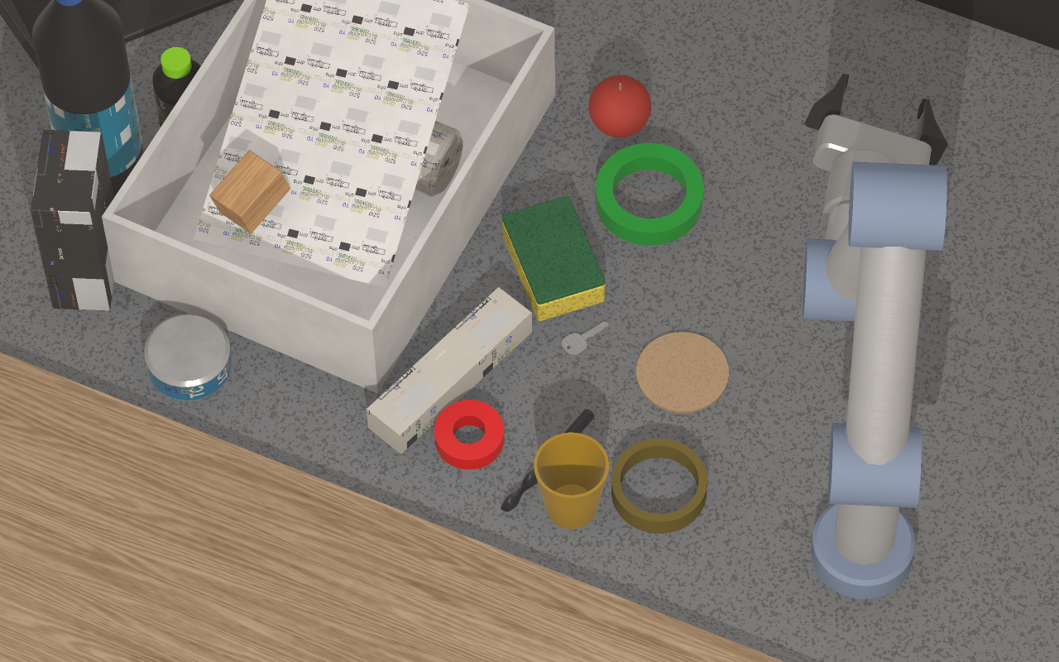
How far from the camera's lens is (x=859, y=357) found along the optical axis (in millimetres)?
3330

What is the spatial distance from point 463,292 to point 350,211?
0.492ft

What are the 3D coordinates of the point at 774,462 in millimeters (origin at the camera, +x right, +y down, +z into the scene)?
(240, 128, 3629)

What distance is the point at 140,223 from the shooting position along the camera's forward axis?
3728 millimetres

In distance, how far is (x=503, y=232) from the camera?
12.325 ft

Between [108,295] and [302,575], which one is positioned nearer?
[108,295]

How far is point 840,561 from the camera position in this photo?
3532mm

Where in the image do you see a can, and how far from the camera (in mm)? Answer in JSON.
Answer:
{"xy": [188, 357], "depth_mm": 3658}

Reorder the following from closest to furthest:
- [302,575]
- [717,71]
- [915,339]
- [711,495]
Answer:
1. [915,339]
2. [711,495]
3. [717,71]
4. [302,575]

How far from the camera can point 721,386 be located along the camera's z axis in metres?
3.670

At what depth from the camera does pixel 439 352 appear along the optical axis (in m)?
3.653

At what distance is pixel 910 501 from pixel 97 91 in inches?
35.40

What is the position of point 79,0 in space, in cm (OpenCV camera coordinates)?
(-43.2, -31.8, 356.2)

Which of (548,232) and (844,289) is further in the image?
(548,232)

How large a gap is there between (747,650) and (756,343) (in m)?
0.770

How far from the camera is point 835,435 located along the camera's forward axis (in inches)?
133.80

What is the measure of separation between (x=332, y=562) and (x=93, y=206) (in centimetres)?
95.6

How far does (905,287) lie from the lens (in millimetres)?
3269
